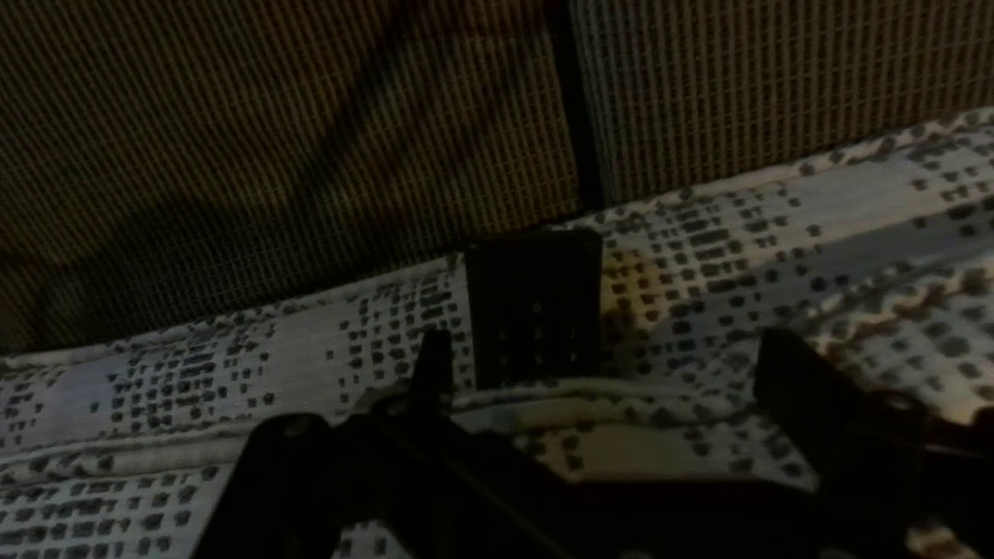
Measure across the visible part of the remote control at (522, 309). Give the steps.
Physical size: about 4.7 cm
Endpoints: (470, 314), (600, 302)
Size in the image = sqrt((600 - 470)^2 + (314 - 302)^2) = 131 px
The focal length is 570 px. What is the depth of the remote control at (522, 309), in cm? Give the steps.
Depth = focal length * physical size / size in the image = 570 * 4.7 / 131 = 20.5 cm
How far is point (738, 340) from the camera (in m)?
0.20
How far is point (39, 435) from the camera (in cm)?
26.4
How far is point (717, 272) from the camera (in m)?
0.21
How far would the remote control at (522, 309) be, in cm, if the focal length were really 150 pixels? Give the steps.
Depth = focal length * physical size / size in the image = 150 * 4.7 / 131 = 5.4 cm
